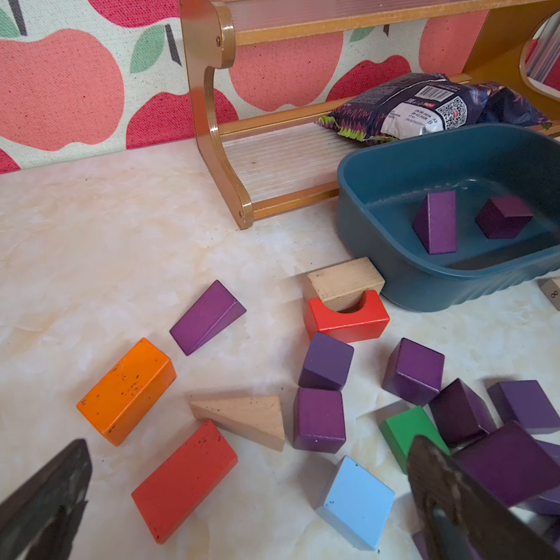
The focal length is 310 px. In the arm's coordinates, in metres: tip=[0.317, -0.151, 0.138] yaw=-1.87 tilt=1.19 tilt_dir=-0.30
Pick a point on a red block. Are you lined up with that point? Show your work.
Red block: pixel (185, 479)
Spot straight below the gripper: (247, 508)
Gap right in the picture ≈ -0.037 m
Gap up in the picture ≈ 0.013 m
Picture right, in the arm's axes = (cos(yaw), sin(yaw)) = (cos(-1.87), sin(-1.87)) = (-0.295, -0.956)
Picture up, in the arm's axes = (-sin(yaw), cos(yaw)) = (0.956, -0.295)
Move = gap right × picture right + gap up × picture up = -0.037 × (-0.295, -0.956) + 0.013 × (0.956, -0.295) = (0.023, 0.032) m
Goal = tip + move = (0.317, -0.151) + (0.023, 0.032) = (0.340, -0.119) m
Length of the move = √(0.023² + 0.032²) = 0.039 m
Lined up (within 0.02 m)? 0.039 ≥ 0.02, so no
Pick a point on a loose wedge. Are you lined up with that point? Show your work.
Loose wedge: pixel (206, 325)
Spot straight below the gripper: (247, 508)
Gap right in the picture ≈ -0.032 m
Gap up in the picture ≈ 0.116 m
Picture right, in the arm's axes = (cos(yaw), sin(yaw)) = (cos(-1.87), sin(-1.87)) = (-0.295, -0.956)
Picture up, in the arm's axes = (-sin(yaw), cos(yaw)) = (0.956, -0.295)
Move = gap right × picture right + gap up × picture up = -0.032 × (-0.295, -0.956) + 0.116 × (0.956, -0.295) = (0.120, -0.004) m
Goal = tip + move = (0.317, -0.151) + (0.120, -0.004) = (0.437, -0.155) m
Length of the move = √(0.120² + (-0.004)²) = 0.120 m
Lined up (within 0.02 m)? 0.120 ≥ 0.02, so no
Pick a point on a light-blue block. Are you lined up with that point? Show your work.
Light-blue block: pixel (357, 500)
Spot straight below the gripper: (247, 508)
Gap right in the picture ≈ 0.060 m
Gap up in the picture ≈ 0.000 m
Picture right, in the arm's axes = (cos(yaw), sin(yaw)) = (cos(-1.87), sin(-1.87)) = (-0.295, -0.956)
Picture up, in the arm's axes = (-sin(yaw), cos(yaw)) = (0.956, -0.295)
Move = gap right × picture right + gap up × picture up = 0.060 × (-0.295, -0.956) + 0.000 × (0.956, -0.295) = (-0.018, -0.057) m
Goal = tip + move = (0.317, -0.151) + (-0.018, -0.057) = (0.299, -0.208) m
Length of the move = √((-0.018)² + (-0.057)²) = 0.060 m
Lined up (within 0.02 m)? 0.060 ≥ 0.02, so no
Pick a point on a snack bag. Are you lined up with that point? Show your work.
Snack bag: pixel (408, 108)
Spot straight below the gripper: (247, 508)
Gap right in the picture ≈ 0.190 m
Gap up in the picture ≈ 0.346 m
Picture right, in the arm's axes = (cos(yaw), sin(yaw)) = (cos(-1.87), sin(-1.87)) = (-0.295, -0.956)
Picture up, in the arm's axes = (-sin(yaw), cos(yaw)) = (0.956, -0.295)
Move = gap right × picture right + gap up × picture up = 0.190 × (-0.295, -0.956) + 0.346 × (0.956, -0.295) = (0.275, -0.284) m
Goal = tip + move = (0.317, -0.151) + (0.275, -0.284) = (0.592, -0.435) m
Length of the move = √(0.275² + (-0.284)²) = 0.395 m
Lined up (within 0.02 m)? 0.395 ≥ 0.02, so no
